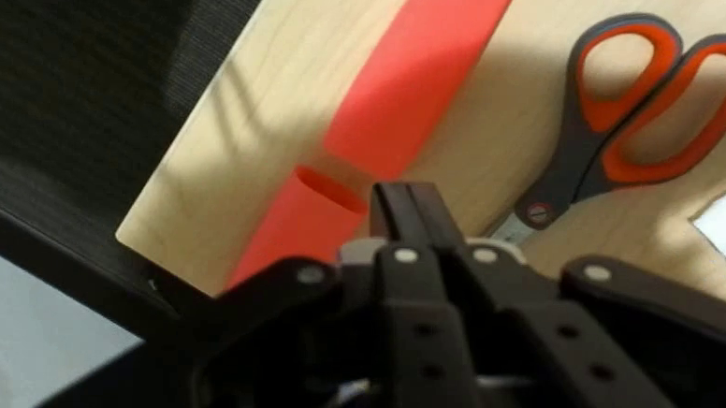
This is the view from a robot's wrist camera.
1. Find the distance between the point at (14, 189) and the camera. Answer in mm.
1314 millimetres
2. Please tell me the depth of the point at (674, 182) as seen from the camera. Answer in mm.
339 millimetres
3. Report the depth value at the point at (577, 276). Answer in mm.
125 millimetres
